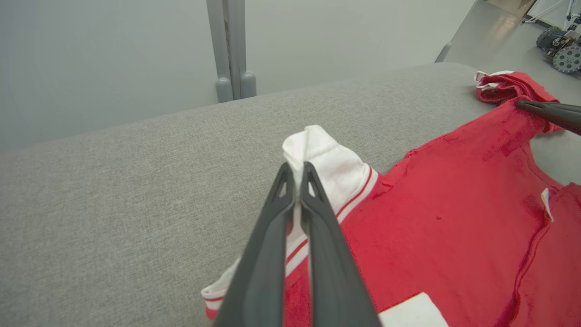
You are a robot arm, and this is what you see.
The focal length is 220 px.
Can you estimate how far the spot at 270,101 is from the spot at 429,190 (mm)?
229 millimeters
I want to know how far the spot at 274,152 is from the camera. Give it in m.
0.246 meters
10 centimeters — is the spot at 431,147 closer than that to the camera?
no
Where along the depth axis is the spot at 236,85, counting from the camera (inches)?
23.5 inches
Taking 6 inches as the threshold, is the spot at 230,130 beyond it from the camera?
yes
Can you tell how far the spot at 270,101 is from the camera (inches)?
12.6 inches
